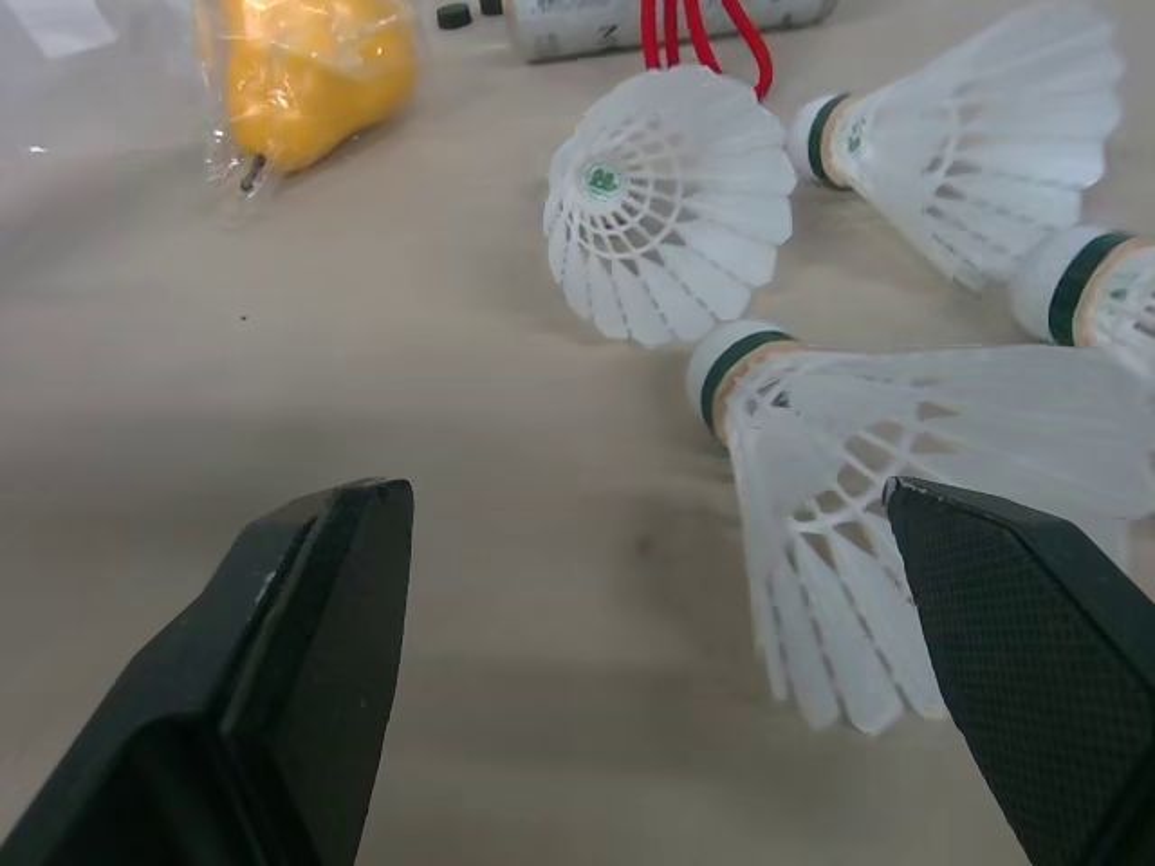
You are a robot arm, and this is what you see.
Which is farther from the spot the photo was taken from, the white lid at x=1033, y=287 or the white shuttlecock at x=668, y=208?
The white shuttlecock
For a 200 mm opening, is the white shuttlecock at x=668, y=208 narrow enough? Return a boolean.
True
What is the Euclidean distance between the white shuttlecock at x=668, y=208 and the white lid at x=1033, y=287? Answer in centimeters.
9.6 cm
